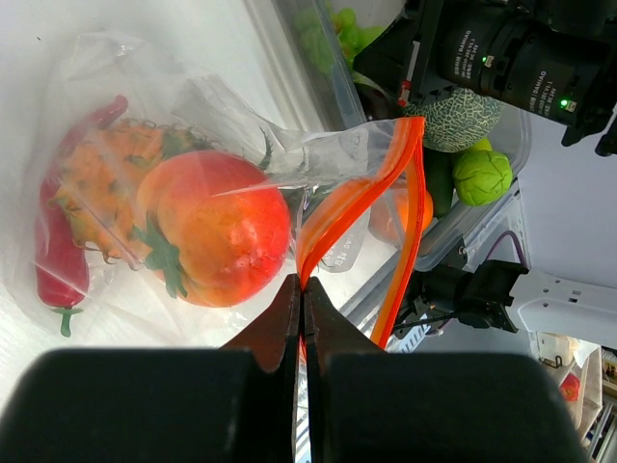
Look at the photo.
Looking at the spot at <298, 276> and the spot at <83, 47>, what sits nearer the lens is the spot at <298, 276>.
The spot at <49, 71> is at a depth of 26.9 centimetres.
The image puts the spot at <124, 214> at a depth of 27.6 centimetres.
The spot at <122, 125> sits 29.9 centimetres from the camera.
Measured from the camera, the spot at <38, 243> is 27.6 centimetres away.
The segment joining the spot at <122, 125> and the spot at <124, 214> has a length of 7.7 centimetres.
